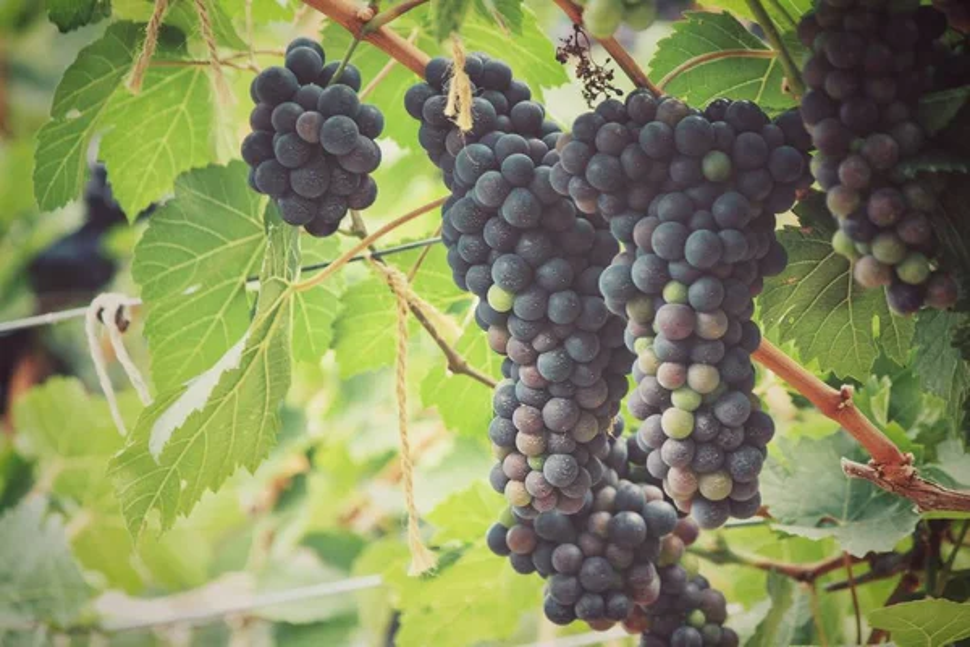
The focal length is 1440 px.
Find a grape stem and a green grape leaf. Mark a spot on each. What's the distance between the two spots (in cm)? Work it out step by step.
Grape stem: at (366, 245), depth ~ 65.6 cm
Green grape leaf: at (215, 408), depth ~ 63.4 cm
Difference in the image plane ~ 9.8 cm
Depth difference = 65.6 - 63.4 = 2.2 cm
Distance = sqrt(difference in the image plane**2 + depth difference**2) = sqrt(9.8**2 + 2.2**2) = 10.0 cm
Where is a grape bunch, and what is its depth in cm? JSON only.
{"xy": [527, 285], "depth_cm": 56.8}
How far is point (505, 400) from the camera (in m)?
0.585
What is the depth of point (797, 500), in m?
0.734
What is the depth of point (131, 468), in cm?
61.7
